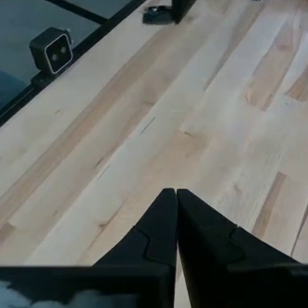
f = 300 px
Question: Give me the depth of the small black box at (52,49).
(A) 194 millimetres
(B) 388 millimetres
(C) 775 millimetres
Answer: B

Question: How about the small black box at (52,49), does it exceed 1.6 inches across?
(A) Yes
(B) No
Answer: A

